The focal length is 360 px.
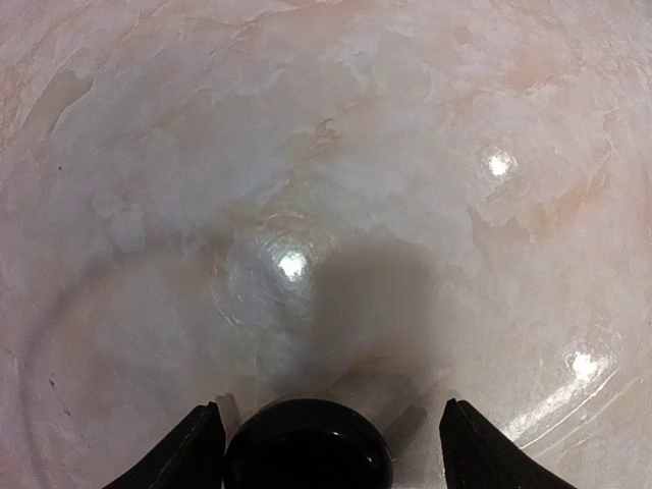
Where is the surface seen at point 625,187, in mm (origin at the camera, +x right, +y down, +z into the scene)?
(124, -24, 113)

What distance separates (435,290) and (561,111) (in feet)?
0.299

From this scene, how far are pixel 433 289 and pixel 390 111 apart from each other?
0.061 meters

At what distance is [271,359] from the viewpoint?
10.7 cm

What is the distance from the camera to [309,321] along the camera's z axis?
0.108 meters

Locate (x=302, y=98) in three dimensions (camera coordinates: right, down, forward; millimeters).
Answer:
(-9, -50, 117)

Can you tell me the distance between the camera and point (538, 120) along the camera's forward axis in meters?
0.116

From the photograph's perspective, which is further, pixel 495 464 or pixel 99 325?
pixel 99 325

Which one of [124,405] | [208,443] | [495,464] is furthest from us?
[124,405]

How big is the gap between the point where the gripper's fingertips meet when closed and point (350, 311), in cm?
3.4

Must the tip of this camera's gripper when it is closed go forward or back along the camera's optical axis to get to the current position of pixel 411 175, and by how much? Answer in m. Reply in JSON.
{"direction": "forward", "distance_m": 0.019}

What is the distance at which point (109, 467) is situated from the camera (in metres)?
0.101

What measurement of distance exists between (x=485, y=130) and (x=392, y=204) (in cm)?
4.5

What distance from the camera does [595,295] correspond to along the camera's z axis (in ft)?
0.353

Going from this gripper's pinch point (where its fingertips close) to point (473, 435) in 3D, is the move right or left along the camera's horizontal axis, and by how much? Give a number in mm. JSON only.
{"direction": "right", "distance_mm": 34}

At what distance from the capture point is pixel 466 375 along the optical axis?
105 millimetres

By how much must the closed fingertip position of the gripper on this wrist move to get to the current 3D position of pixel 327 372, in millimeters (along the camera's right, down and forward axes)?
(-1, -12, 12)

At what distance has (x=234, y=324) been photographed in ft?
0.354

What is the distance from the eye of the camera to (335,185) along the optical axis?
0.113 metres

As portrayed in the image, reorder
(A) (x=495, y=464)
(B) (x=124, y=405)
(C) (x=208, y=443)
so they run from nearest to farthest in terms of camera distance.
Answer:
1. (A) (x=495, y=464)
2. (C) (x=208, y=443)
3. (B) (x=124, y=405)

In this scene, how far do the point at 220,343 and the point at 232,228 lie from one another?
0.120 ft

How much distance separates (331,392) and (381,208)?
6.0cm

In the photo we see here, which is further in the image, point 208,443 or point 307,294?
point 307,294

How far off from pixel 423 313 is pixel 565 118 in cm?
9.8

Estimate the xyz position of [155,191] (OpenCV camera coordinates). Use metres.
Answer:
(-0.059, -0.019, 0.113)

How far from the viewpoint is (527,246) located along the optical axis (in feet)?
0.361
